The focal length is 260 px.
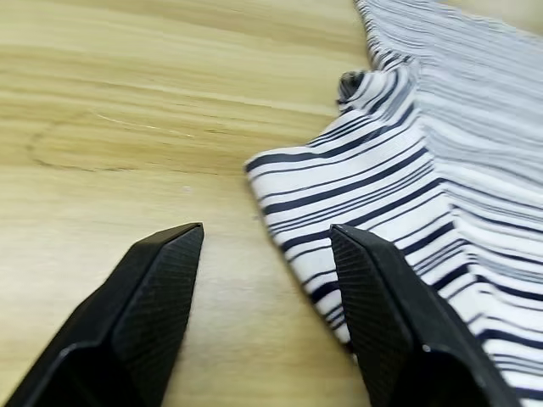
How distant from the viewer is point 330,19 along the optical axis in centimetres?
22.3

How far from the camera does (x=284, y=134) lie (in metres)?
0.14

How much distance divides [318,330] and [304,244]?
1.30 inches

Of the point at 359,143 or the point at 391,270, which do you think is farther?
the point at 359,143

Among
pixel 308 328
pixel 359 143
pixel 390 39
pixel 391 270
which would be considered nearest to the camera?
pixel 391 270

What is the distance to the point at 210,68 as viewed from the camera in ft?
0.52

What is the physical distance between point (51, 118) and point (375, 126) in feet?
0.53

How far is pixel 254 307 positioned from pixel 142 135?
0.10 meters

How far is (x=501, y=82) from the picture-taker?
221 millimetres

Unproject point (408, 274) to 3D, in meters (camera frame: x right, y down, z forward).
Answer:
(0.033, 0.014, 0.062)

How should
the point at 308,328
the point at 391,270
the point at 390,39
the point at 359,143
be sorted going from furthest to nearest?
the point at 390,39
the point at 359,143
the point at 308,328
the point at 391,270

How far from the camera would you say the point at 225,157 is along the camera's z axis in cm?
12.8

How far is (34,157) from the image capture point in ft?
0.36

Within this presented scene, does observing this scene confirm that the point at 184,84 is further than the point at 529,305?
Yes

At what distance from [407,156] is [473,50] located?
20.7cm

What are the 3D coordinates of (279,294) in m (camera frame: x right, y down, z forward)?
(0.002, 0.030, 0.100)

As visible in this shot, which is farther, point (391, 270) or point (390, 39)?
point (390, 39)

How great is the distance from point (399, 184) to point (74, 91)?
0.559ft

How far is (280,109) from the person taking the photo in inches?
5.94

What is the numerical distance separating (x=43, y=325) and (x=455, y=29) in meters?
0.39

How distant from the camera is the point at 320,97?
0.542 ft

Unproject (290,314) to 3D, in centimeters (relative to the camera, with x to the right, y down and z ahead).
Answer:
(0.6, 3.6, 9.7)

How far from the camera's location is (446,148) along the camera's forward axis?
0.15 metres
